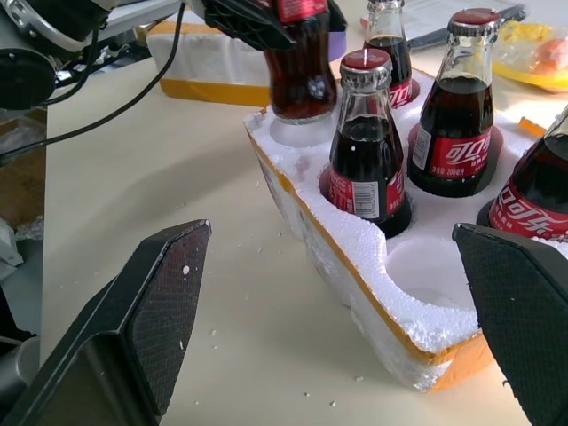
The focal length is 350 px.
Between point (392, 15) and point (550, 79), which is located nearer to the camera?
point (392, 15)

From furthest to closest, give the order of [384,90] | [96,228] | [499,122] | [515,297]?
[96,228] > [499,122] > [384,90] > [515,297]

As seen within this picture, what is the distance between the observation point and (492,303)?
0.083 metres

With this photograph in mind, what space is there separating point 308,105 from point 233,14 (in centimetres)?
8.5

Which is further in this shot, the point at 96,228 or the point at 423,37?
the point at 423,37

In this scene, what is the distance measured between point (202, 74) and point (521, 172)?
459 millimetres

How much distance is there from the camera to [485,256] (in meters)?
0.087

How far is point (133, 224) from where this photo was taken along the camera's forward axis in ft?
1.308

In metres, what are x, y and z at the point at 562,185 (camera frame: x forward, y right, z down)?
(0.180, 0.147, -0.014)

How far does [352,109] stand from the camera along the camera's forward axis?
20.6cm

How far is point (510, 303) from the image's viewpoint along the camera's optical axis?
75mm

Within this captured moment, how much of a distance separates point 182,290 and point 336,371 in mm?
211

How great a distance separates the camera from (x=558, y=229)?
0.620 feet

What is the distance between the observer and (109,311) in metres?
0.060

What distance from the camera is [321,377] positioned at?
9.94 inches

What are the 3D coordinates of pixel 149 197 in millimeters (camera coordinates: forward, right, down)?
(426, -160, -19)

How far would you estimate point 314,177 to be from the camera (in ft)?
0.847

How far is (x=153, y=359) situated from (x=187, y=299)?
20mm

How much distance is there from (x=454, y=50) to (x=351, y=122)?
7.8cm

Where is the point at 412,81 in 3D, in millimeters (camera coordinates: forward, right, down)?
(326, 124, -124)

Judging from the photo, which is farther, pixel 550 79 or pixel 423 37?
pixel 423 37

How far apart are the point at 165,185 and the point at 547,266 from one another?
42.1 cm

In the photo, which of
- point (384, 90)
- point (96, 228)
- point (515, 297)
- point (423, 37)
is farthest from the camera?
point (423, 37)
